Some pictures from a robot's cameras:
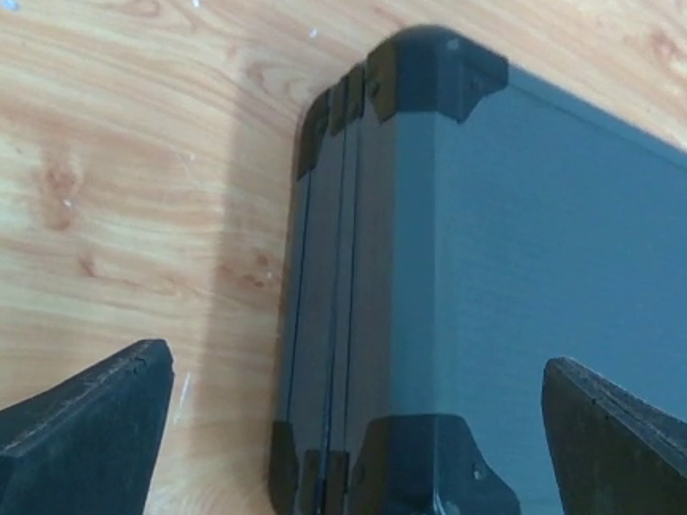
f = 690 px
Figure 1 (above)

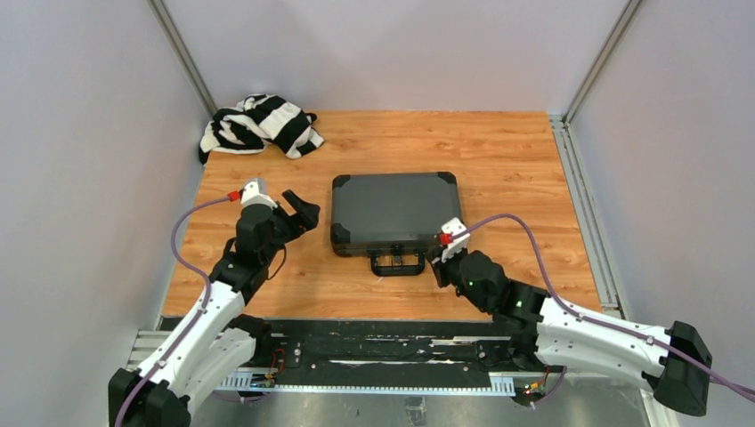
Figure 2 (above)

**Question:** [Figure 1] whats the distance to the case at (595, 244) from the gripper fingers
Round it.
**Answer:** around 7 in

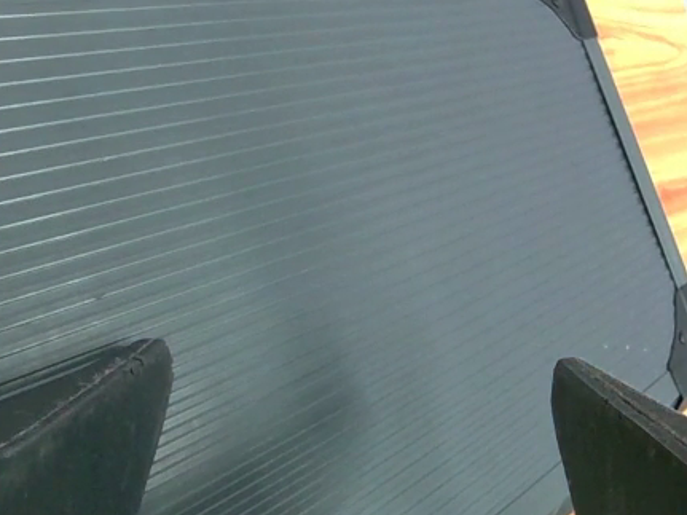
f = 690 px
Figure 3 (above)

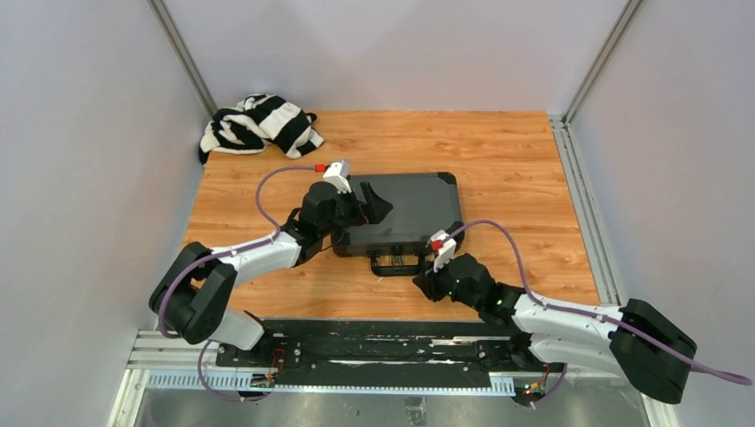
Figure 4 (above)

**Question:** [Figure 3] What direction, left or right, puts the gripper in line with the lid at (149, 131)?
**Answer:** left

